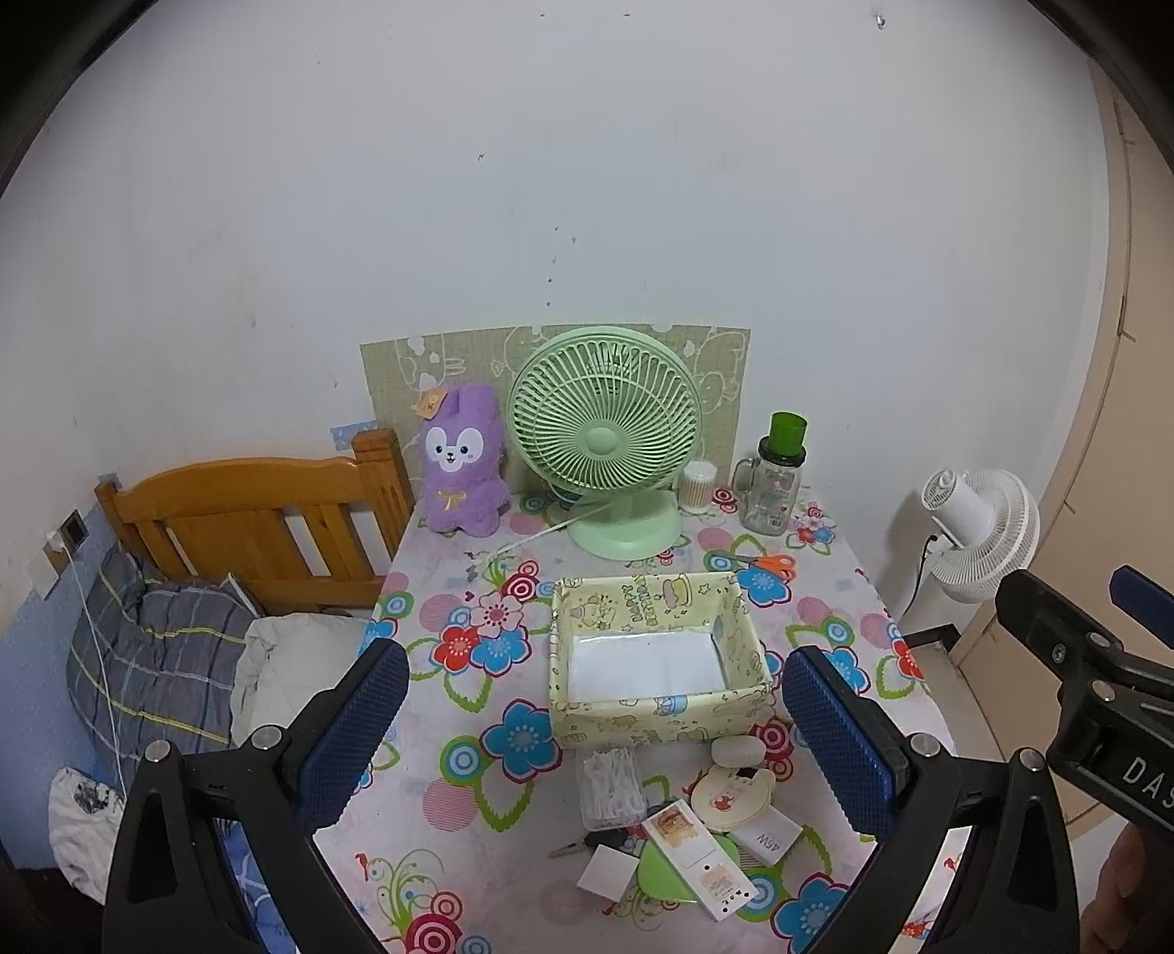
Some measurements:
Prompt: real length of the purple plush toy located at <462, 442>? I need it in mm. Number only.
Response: 222

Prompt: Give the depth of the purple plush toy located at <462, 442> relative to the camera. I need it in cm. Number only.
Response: 62

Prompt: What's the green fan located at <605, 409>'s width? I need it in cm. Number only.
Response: 21

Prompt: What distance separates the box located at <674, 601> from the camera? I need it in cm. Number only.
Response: 49

